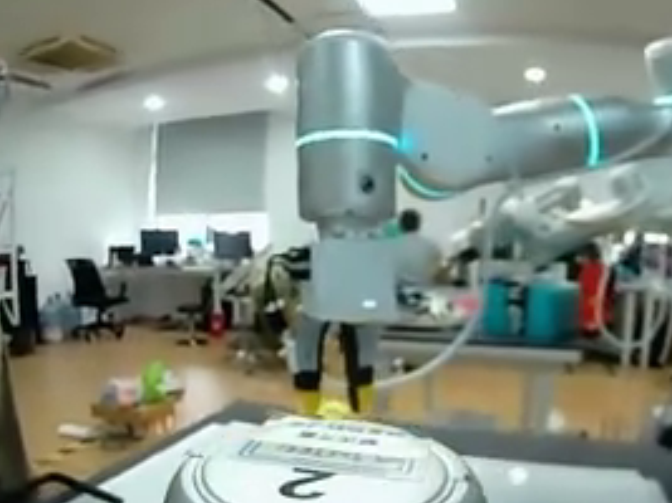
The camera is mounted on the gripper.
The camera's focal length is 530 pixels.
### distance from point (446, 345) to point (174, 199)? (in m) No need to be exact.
Straight line: 4.8 metres.

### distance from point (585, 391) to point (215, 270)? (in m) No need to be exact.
Straight line: 3.6 metres.

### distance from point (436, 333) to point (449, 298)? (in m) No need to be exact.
Straight line: 0.3 metres.

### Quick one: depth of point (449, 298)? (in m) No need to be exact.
Roughly 1.8 metres from the viewpoint.

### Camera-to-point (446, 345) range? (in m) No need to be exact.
Approximately 1.5 metres.

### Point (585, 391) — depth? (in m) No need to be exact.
Point (585, 391) sits about 3.4 metres away.

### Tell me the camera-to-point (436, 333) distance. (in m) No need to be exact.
Maybe 1.6 metres.

